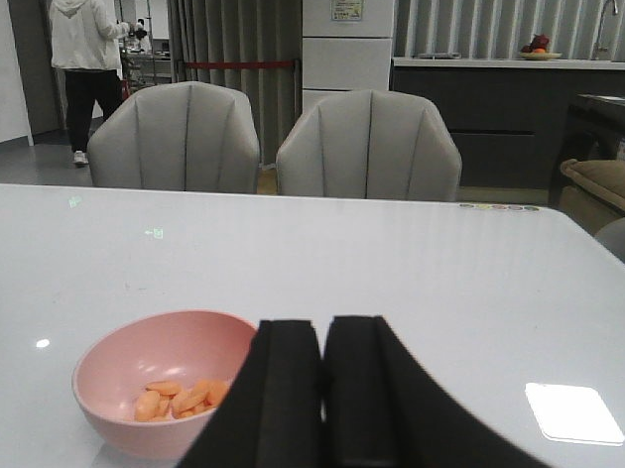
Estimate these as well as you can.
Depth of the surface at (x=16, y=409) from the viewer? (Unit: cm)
38.9 centimetres

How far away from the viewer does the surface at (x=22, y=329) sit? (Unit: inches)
19.5 inches

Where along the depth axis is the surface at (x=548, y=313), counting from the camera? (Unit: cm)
54.6 centimetres

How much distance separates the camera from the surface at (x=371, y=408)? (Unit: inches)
3.4 inches

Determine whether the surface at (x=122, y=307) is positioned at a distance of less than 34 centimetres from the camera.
No

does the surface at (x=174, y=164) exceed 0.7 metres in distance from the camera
Yes

